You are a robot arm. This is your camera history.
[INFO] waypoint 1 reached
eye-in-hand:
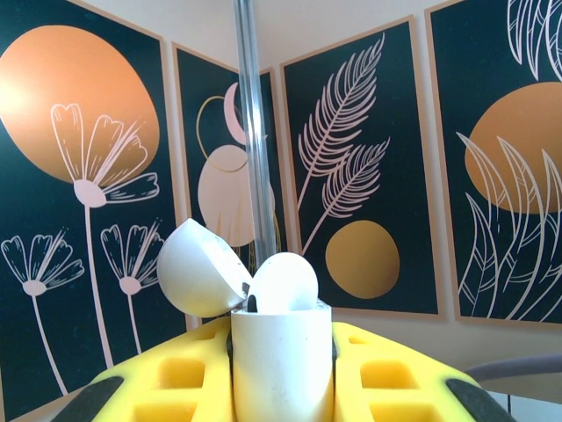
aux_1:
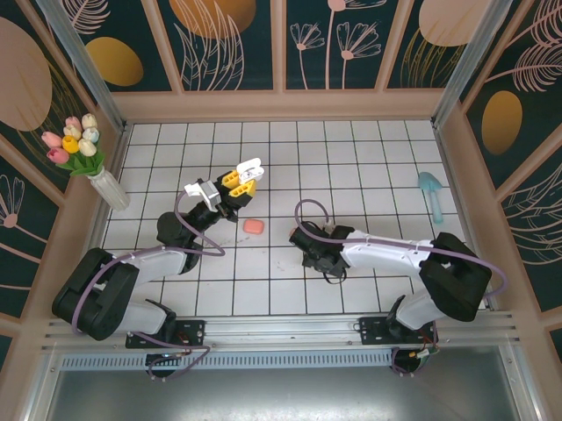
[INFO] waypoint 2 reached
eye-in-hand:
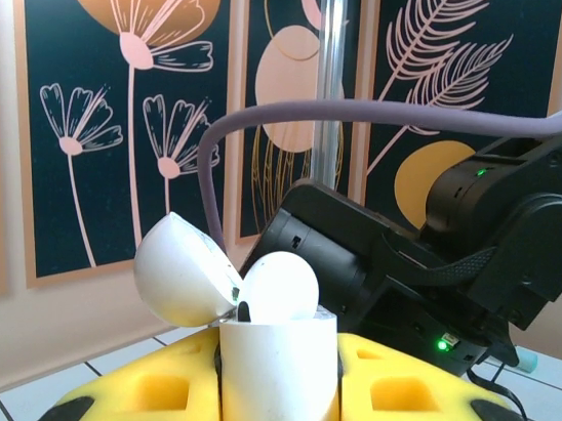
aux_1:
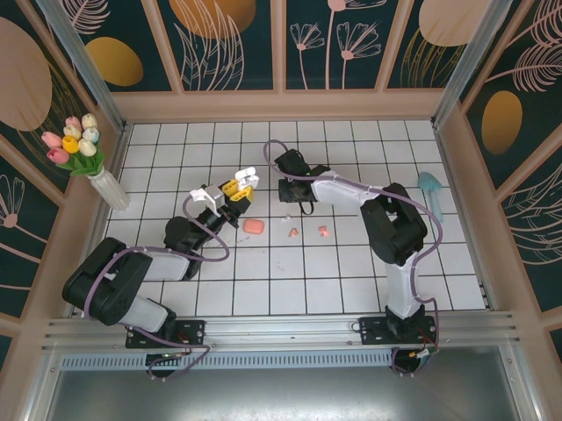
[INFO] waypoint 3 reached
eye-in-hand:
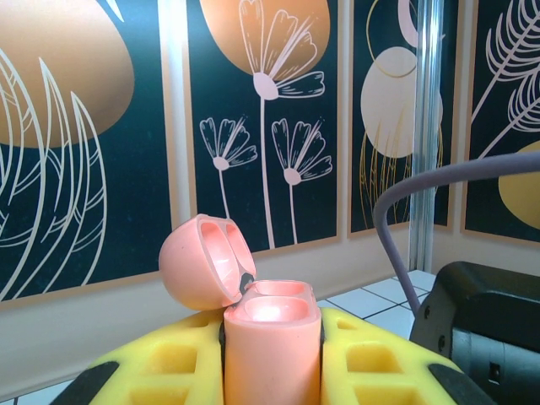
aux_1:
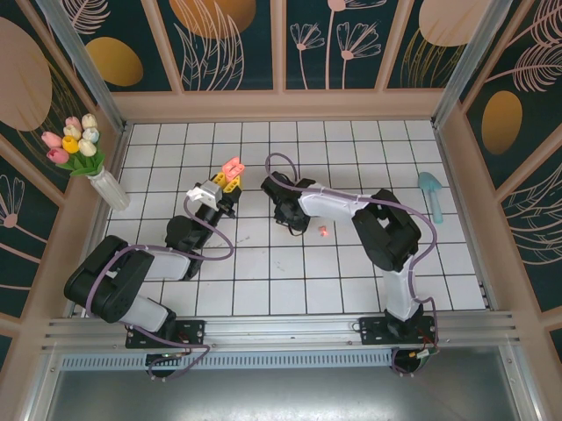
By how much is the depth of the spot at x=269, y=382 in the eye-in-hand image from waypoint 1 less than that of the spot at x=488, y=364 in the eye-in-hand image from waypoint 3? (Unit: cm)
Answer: 5.5 cm
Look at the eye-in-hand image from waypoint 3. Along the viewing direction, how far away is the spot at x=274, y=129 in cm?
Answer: 60.9 cm
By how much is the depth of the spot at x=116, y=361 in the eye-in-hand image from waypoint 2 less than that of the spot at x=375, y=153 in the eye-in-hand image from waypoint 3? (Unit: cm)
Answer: 22.8 cm
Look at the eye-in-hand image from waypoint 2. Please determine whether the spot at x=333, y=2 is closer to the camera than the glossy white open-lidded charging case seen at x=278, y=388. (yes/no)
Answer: no
